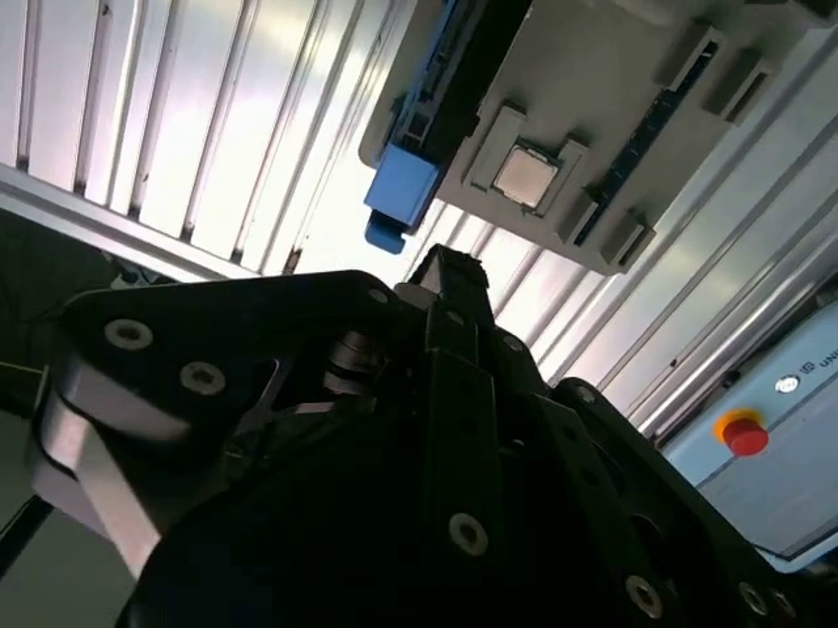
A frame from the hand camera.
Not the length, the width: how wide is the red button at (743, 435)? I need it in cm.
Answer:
Approximately 3 cm
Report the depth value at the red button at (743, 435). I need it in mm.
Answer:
Approximately 394 mm
